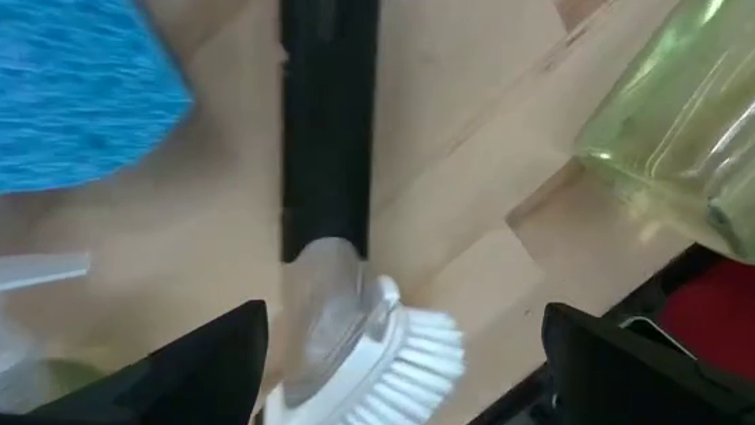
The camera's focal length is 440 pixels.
| horizontal and vertical gripper correction for the brush | 10 millimeters to the left; 29 millimeters down |
| wrist-cam TCP alignment to the bright blue sponge | 87 millimeters to the left; 53 millimeters up |
| jaw tips to the brush forward along the gripper's pointing direction | 27 millimeters |
